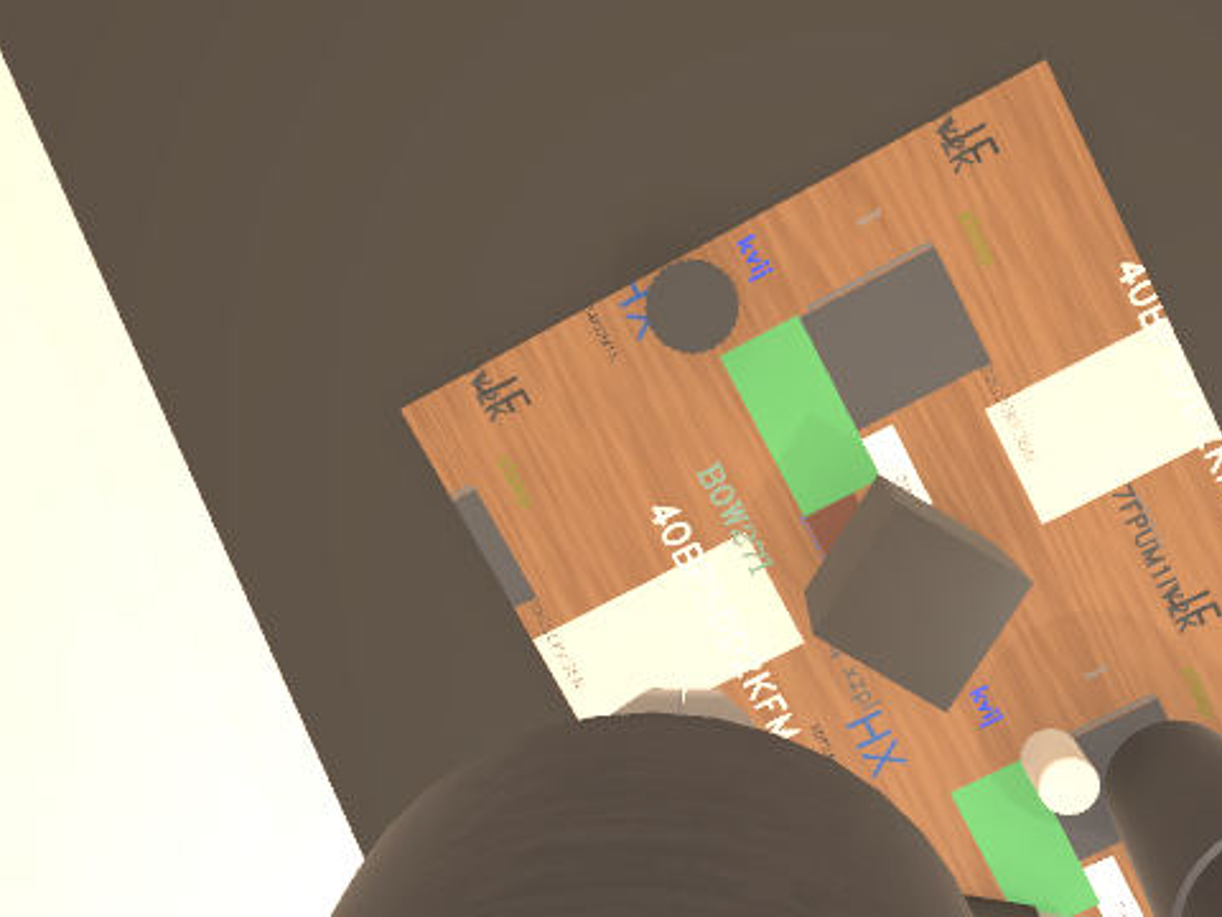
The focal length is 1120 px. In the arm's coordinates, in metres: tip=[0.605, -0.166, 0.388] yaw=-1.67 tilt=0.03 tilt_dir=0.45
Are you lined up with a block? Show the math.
Block: pixel (912, 594)
Where the gripper would land: (723, 432)
Error right in the image ≈ 0.069 m
Error up in the image ≈ -0.050 m
Image right, in the arm's axes = (cos(yaw), sin(yaw)) = (cos(-1.67), sin(-1.67)) = (-0.099, -0.995)
Image up, in the arm's axes = (-sin(yaw), cos(yaw)) = (0.995, -0.099)
Move = error right * image right + error up * image up = 0.069 * (-0.099, -0.995) + (-0.050) * (0.995, -0.099) = (-0.057, -0.064) m
New position = tip + move = (0.605, -0.166) + (-0.057, -0.064) = (0.548, -0.230) m
Distance to move = sqrt((-0.057)^2 + (-0.064)^2) = 0.086 m
Lined up (within 0.02 m)? 0.086 >= 0.02, so no
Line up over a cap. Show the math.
Cap: pixel (691, 306)
Where the gripper would land: (723, 432)
Error right in the image ≈ -0.012 m
Error up in the image ≈ 0.050 m
Image right, in the arm's axes = (cos(yaw), sin(yaw)) = (cos(-1.67), sin(-1.67)) = (-0.099, -0.995)
Image up, in the arm's axes = (-sin(yaw), cos(yaw)) = (0.995, -0.099)
Move = error right * image right + error up * image up = -0.012 * (-0.099, -0.995) + 0.050 * (0.995, -0.099) = (0.051, 0.007) m
New position = tip + move = (0.605, -0.166) + (0.051, 0.007) = (0.656, -0.159) m
Distance to move = sqrt(0.051^2 + 0.007^2) = 0.051 m
Lined up to begin with (within 0.02 m)? 0.051 >= 0.02, so no
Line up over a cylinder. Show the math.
Cylinder: pixel (1060, 773)
Where the gripper would land: (723, 432)
Error right in the image ≈ 0.133 m
Error up in the image ≈ -0.129 m
Image right, in the arm's axes = (cos(yaw), sin(yaw)) = (cos(-1.67), sin(-1.67)) = (-0.099, -0.995)
Image up, in the arm's axes = (-sin(yaw), cos(yaw)) = (0.995, -0.099)
Move = error right * image right + error up * image up = 0.133 * (-0.099, -0.995) + (-0.129) * (0.995, -0.099) = (-0.142, -0.120) m
New position = tip + move = (0.605, -0.166) + (-0.142, -0.120) = (0.463, -0.286) m
Distance to move = sqrt((-0.142)^2 + (-0.120)^2) = 0.186 m
Lined up to begin with (within 0.02 m)? 0.186 >= 0.02, so no
